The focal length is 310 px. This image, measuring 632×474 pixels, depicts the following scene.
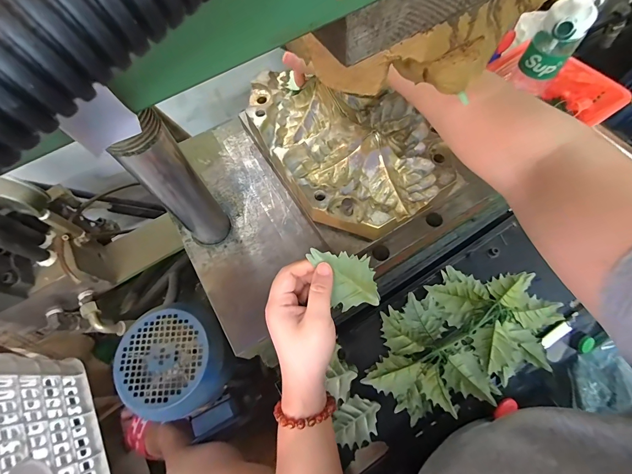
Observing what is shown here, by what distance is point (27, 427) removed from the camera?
0.49 meters

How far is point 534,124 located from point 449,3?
0.554 feet

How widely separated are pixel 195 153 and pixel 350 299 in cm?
33.4

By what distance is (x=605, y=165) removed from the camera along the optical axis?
0.770 feet

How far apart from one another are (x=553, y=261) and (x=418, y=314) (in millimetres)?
240

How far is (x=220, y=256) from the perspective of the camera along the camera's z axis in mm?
410

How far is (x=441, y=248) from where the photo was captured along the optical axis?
0.47 m

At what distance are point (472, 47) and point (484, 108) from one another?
11.6cm

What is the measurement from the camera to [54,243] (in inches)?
21.44

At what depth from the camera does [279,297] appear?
0.980 feet

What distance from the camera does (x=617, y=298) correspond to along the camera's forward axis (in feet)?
0.67

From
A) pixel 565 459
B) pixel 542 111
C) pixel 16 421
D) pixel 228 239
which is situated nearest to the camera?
pixel 565 459

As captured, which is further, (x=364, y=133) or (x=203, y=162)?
(x=203, y=162)

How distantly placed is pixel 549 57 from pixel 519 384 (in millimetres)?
593

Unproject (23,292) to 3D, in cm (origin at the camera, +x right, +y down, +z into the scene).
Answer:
(-47.0, 9.0, 50.5)

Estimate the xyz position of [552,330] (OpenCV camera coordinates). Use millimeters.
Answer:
(333, 132, 443)

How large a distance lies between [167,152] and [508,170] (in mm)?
303

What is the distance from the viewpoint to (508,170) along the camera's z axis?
278 mm

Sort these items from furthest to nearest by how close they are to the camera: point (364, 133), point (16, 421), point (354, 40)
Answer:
point (16, 421)
point (364, 133)
point (354, 40)

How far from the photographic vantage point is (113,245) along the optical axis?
67.1cm

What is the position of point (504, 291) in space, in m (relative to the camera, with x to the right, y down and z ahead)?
(0.287, 0.082, 0.478)

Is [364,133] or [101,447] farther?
[101,447]

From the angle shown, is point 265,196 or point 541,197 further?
point 265,196
